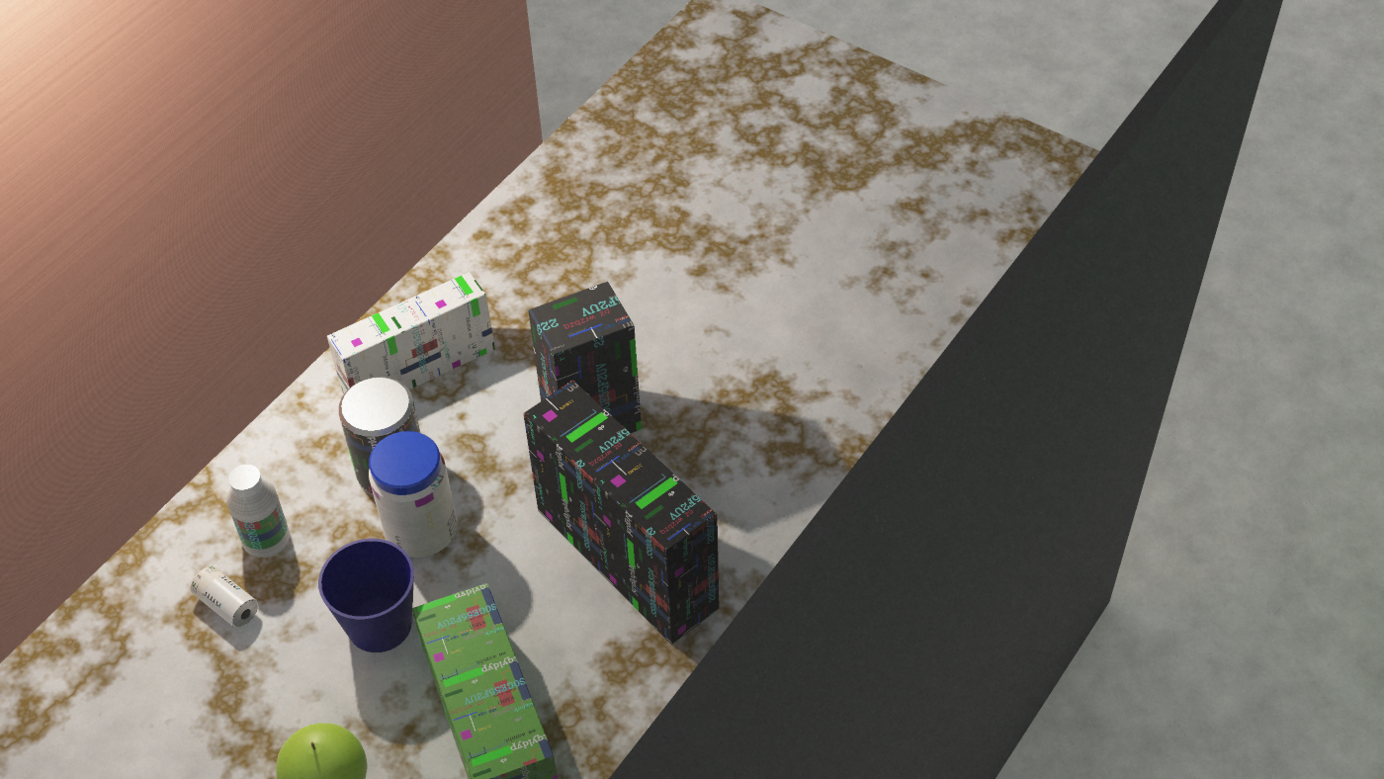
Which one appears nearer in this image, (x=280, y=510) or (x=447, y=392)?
(x=280, y=510)

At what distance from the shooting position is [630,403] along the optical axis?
75.16 inches

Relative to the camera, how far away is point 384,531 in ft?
6.061

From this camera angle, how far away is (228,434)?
252.9 cm

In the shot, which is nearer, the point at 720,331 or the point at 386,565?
the point at 386,565

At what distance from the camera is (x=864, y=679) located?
169.5cm

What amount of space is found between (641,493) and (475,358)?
387 millimetres

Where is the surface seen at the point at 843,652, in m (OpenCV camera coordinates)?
(0.129, 0.224, 1.586)

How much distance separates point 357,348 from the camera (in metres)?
1.908

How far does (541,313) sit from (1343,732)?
58.65 inches

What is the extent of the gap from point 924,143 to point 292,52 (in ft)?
2.550

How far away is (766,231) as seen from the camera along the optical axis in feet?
6.964

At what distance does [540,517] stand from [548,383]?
13.6 cm

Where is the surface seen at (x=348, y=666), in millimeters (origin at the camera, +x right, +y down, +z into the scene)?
(-328, 265, 1782)

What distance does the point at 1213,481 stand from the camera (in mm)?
2957

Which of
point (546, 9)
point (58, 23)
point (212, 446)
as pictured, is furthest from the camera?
point (546, 9)

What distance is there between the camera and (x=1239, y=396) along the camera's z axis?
3062mm
